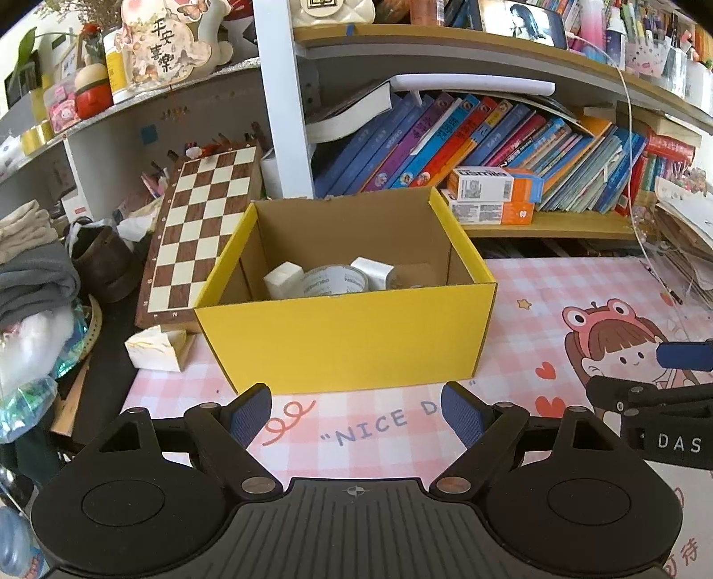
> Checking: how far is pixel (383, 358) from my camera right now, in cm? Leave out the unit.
28.1
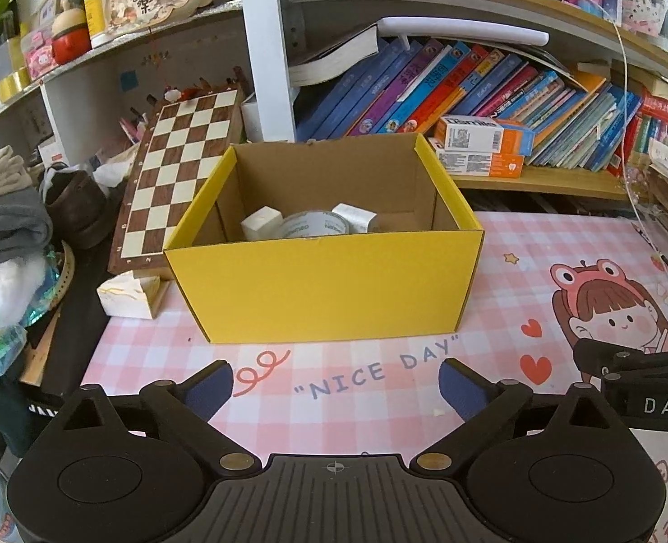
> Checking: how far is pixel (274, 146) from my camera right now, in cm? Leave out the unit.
38.8
